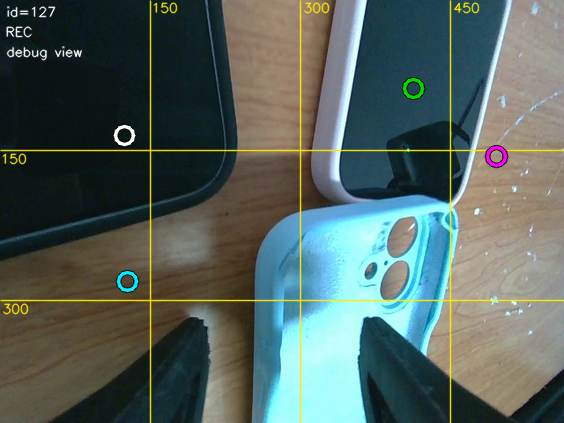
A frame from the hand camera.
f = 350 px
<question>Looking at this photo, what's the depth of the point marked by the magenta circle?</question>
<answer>7.0 in</answer>
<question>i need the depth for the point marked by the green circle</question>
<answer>4.4 in</answer>
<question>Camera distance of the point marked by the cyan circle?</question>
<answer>3.3 in</answer>
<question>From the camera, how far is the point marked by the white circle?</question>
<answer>2.6 in</answer>
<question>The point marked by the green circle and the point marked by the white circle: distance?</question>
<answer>3.5 in</answer>
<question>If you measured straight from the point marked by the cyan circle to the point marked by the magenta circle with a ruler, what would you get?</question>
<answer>7.2 in</answer>
